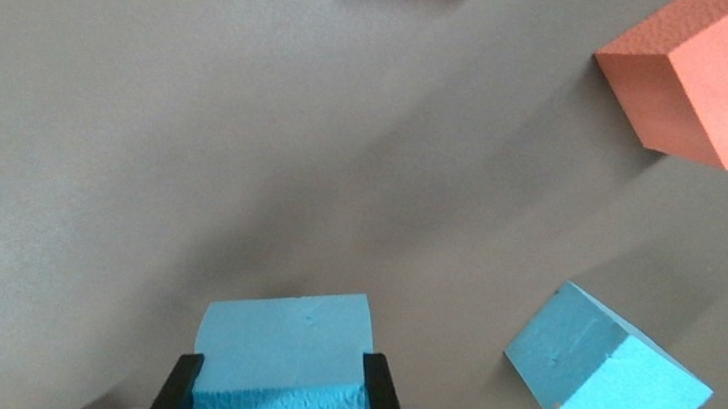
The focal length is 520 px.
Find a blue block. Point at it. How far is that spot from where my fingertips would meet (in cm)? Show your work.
Where the fingertips would meet: at (282, 377), depth: about 16.4 cm
Blue block: at (282, 345), depth: about 15.2 cm
Ahead = object depth - fingertip depth = 15.2 - 16.4 = -1.2 cm
Right of the fingertips: about 0.1 cm
Down from the fingertips: about -1.4 cm
Straight-line distance = sqrt(ahead^2 + right^2 + down^2) = sqrt((-1.2)^2 + 0.1^2 + (-1.4)^2) = 1.8 cm
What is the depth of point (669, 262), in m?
0.30
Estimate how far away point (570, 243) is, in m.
0.29
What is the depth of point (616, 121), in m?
0.28
